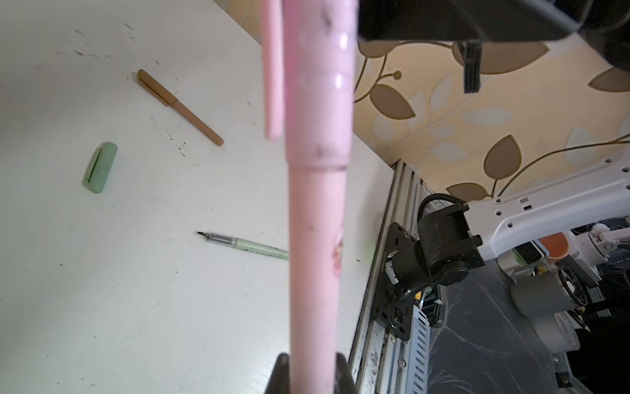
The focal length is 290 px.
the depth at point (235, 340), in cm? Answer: 29.3
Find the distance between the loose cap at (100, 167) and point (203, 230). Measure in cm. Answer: 12.0
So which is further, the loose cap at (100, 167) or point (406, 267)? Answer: point (406, 267)
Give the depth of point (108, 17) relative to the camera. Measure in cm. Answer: 41.7
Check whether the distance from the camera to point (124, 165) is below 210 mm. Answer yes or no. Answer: no
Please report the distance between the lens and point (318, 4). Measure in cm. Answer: 4.4
